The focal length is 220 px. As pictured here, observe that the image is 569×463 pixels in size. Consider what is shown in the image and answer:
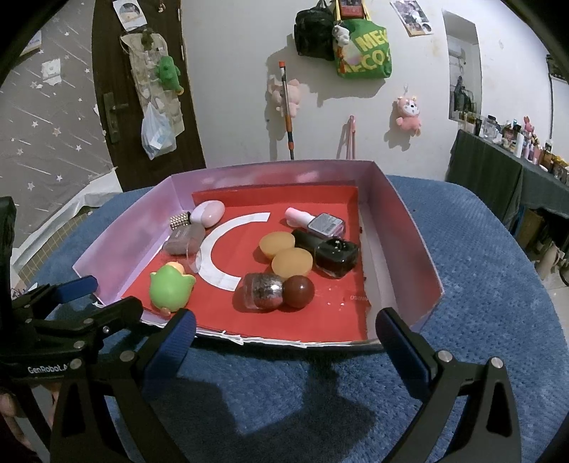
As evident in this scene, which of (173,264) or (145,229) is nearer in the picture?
(173,264)

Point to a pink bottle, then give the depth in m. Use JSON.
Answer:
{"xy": [320, 222], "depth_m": 0.237}

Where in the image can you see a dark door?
(117, 107)

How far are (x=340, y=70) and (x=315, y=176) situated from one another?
105.8 centimetres

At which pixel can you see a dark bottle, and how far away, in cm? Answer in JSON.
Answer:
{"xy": [334, 254], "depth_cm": 19.4}

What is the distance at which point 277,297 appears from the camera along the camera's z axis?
0.553 ft

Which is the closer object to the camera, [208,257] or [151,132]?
[208,257]

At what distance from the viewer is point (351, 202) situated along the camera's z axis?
285 mm

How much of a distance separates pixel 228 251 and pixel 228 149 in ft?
4.65

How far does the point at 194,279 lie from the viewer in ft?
0.64

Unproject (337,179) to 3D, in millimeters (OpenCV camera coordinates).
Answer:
(72, -92, 281)

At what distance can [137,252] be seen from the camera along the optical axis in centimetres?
24.8

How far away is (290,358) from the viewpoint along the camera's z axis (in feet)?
0.48

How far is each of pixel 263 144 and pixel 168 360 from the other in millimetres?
1500

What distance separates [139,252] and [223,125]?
1.38 m

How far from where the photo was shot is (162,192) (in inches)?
11.65

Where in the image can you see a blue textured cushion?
[480,285]

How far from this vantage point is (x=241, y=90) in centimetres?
112.7

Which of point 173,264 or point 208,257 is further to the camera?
point 208,257

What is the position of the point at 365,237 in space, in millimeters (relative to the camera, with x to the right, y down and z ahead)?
(93, -11, 239)

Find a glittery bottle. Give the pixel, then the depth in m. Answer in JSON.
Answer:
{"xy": [263, 290], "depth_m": 0.168}

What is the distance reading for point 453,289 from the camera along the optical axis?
0.17 m

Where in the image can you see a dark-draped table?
(516, 171)
